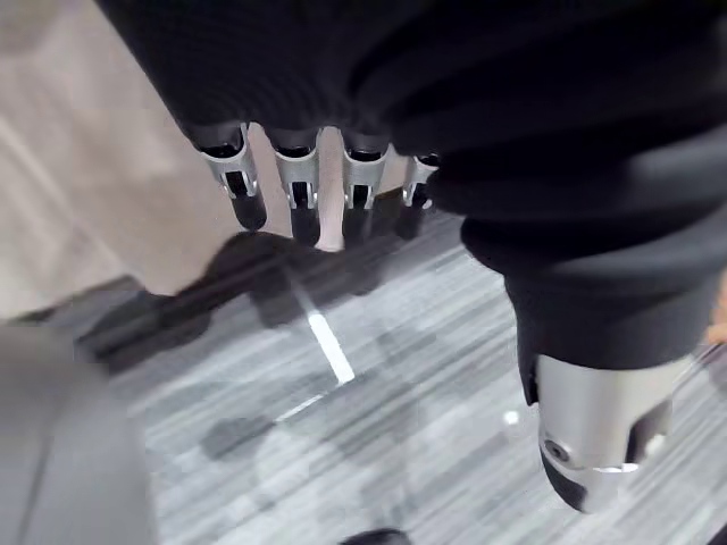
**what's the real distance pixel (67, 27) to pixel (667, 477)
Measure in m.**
~0.89 m.

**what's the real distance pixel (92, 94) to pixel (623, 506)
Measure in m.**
~0.80 m.

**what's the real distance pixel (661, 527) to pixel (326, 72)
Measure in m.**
~0.82 m.

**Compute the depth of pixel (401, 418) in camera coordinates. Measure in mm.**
~522 mm.

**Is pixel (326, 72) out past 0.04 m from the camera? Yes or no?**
Yes.

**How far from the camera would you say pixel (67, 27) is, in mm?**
~137 mm.

